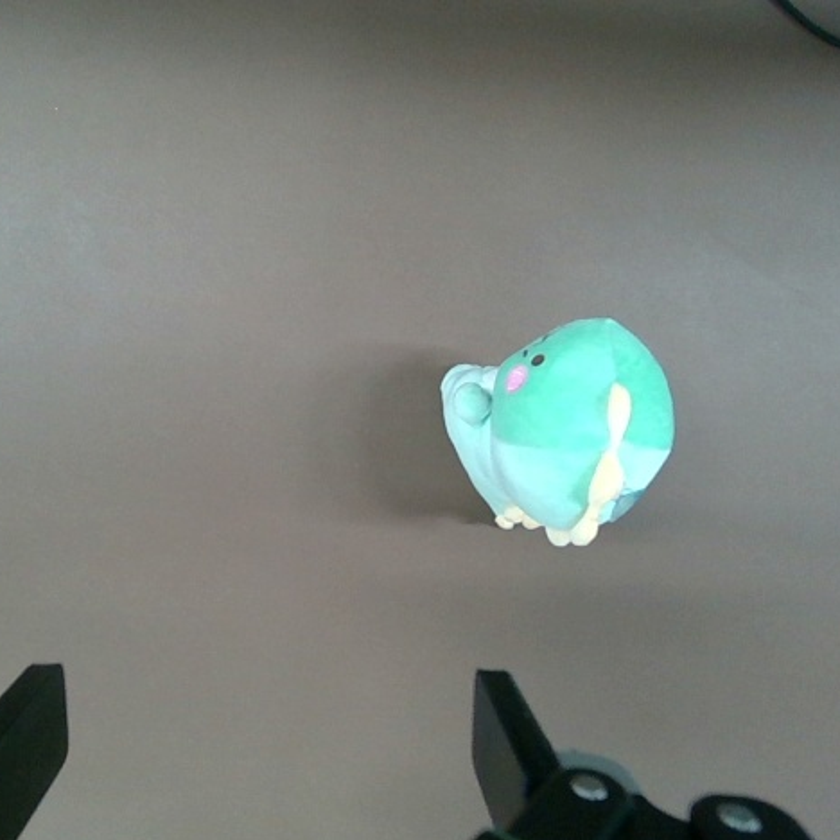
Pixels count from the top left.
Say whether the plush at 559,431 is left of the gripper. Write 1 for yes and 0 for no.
0

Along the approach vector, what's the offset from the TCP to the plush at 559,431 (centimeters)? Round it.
23 cm

